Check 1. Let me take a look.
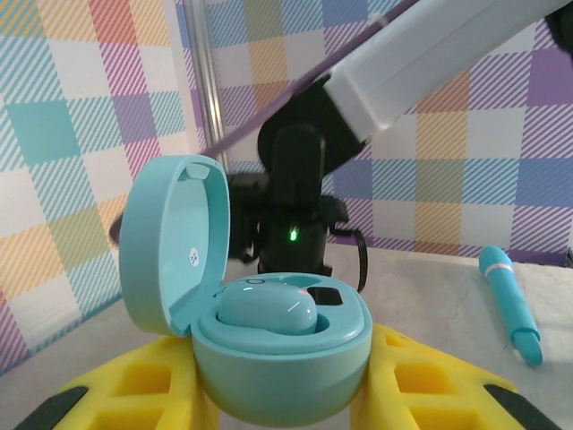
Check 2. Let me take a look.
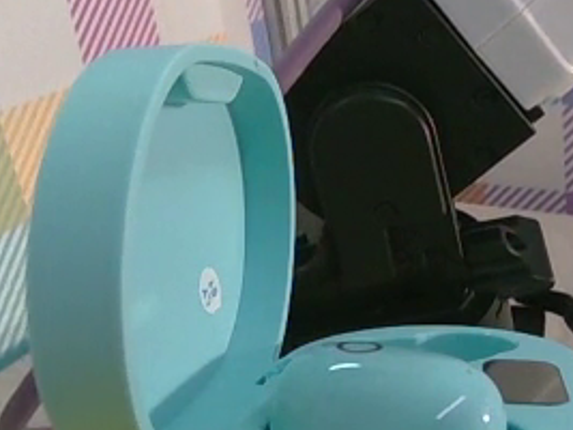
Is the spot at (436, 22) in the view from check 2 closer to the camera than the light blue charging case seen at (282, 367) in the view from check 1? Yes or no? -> no
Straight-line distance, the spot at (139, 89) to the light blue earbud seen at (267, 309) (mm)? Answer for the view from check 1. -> 726
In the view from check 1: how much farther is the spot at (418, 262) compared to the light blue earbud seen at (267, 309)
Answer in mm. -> 571
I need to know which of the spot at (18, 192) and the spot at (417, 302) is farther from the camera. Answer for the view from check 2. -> spot at (18, 192)
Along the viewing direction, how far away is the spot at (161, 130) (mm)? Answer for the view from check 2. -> 87
